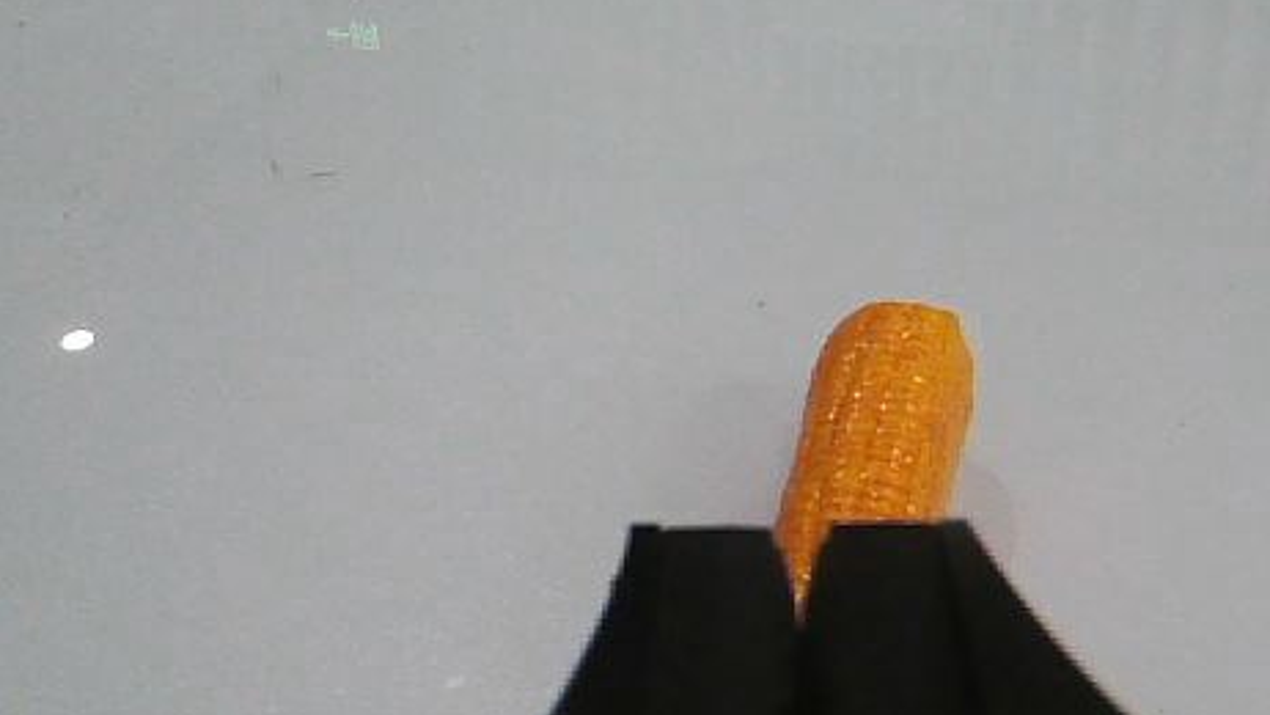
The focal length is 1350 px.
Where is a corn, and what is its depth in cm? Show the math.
Position in the image: (889, 394)
Opposite edges: (802, 441), (954, 477)
Apparent size = sqrt((954 - 802)^2 + (477 - 441)^2) = 156 px
Actual size ≈ 3.9 cm
Distance = focal length * actual size / apparent size = 1350 * 3.9 / 156 = 33.8 cm
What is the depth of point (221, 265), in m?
0.480
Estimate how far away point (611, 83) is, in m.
0.617
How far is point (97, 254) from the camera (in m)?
0.485
